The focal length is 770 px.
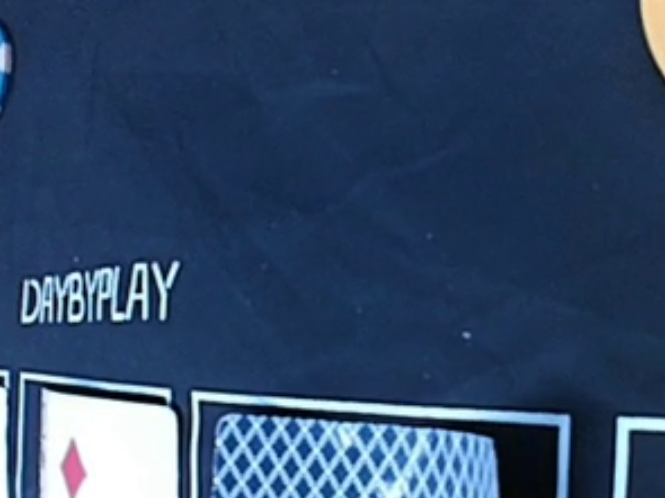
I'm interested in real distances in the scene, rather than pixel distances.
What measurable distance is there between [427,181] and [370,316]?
0.022 meters

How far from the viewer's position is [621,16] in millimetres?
95

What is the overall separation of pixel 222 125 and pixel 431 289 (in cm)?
5.8

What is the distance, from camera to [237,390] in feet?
0.422

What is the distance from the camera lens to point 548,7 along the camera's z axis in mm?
102

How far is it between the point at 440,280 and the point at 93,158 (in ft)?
0.330

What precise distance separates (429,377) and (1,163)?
0.163m

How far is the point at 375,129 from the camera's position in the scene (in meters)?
0.119

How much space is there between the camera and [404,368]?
0.354ft

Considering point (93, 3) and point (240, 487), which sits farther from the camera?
point (93, 3)

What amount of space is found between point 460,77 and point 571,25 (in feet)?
0.060

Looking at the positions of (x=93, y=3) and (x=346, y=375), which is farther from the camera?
(x=93, y=3)

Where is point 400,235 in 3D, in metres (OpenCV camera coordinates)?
(0.010, -0.002, 0.113)

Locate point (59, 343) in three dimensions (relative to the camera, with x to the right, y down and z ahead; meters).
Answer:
(-0.065, 0.021, 0.173)

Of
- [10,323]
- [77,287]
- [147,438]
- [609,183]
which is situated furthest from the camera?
[10,323]

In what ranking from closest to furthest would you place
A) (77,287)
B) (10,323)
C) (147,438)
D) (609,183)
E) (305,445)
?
(609,183)
(305,445)
(147,438)
(77,287)
(10,323)

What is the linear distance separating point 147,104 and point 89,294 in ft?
0.140

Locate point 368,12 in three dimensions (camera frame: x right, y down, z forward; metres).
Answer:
(0.005, -0.039, 0.124)

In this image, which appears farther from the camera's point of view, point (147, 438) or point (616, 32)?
point (147, 438)

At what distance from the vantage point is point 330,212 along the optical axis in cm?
12.2

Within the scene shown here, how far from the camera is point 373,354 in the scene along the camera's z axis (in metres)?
0.112

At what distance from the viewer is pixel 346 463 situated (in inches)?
4.19

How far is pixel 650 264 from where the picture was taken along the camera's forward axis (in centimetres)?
8.7
